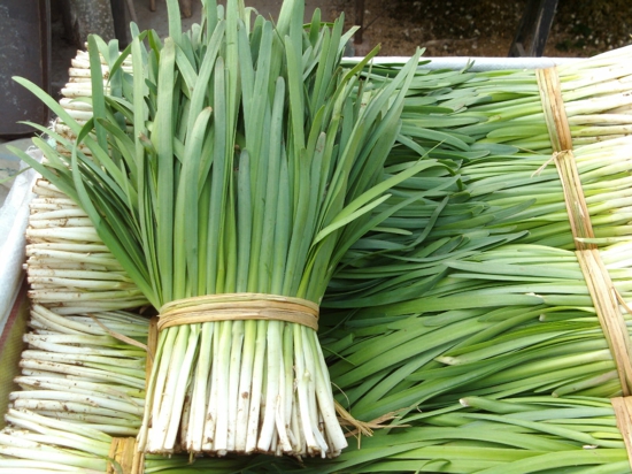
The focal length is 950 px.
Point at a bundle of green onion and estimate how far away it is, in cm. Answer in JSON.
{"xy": [72, 259], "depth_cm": 71.8}
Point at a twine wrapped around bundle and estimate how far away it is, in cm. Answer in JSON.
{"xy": [238, 310], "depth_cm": 63.5}
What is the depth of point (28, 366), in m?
0.72
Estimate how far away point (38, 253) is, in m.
0.72
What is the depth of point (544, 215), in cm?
74.7
